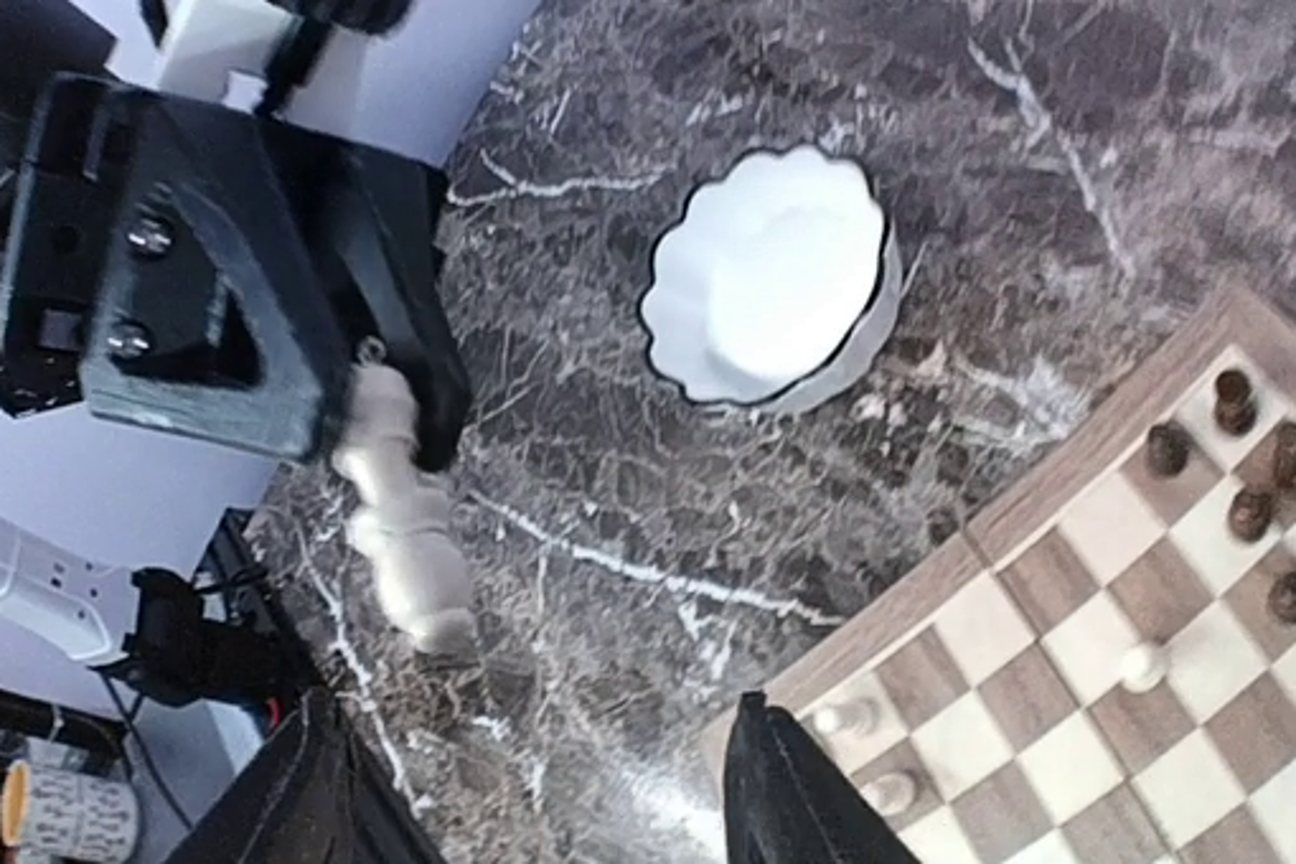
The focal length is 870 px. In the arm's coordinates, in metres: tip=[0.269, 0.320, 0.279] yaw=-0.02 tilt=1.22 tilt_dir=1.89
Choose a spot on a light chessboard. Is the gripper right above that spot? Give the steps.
Light chessboard: pixel (1210, 791)
Spot straight below the gripper: (1018, 777)
Gap right in the image ≈ 0.064 m
Gap up in the image ≈ -0.023 m
Image right, in the arm's axes = (cos(yaw), sin(yaw)) = (cos(-0.02), sin(-0.02)) = (1.000, -0.020)
Image up, in the arm's axes = (-sin(yaw), cos(yaw)) = (0.020, 1.000)
Move = gap right * image right + gap up * image up = 0.064 * (1.000, -0.020) + (-0.023) * (0.020, 1.000) = (0.064, -0.024) m
Goal = tip + move = (0.269, 0.320) + (0.064, -0.024) = (0.333, 0.296) m
Distance to move = sqrt(0.064^2 + (-0.024)^2) = 0.068 m
Lined up (within 0.02 m)? 0.068 >= 0.02, so no
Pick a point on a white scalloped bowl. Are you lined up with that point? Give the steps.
White scalloped bowl: pixel (771, 301)
Spot straight below the gripper: (1018, 777)
Gap right in the image ≈ -0.073 m
Gap up in the image ≈ 0.249 m
Image right, in the arm's axes = (cos(yaw), sin(yaw)) = (cos(-0.02), sin(-0.02)) = (1.000, -0.020)
Image up, in the arm's axes = (-sin(yaw), cos(yaw)) = (0.020, 1.000)
Move = gap right * image right + gap up * image up = -0.073 * (1.000, -0.020) + 0.249 * (0.020, 1.000) = (-0.068, 0.250) m
Goal = tip + move = (0.269, 0.320) + (-0.068, 0.250) = (0.201, 0.570) m
Distance to move = sqrt((-0.068)^2 + 0.250^2) = 0.259 m
Lined up (within 0.02 m)? 0.259 >= 0.02, so no
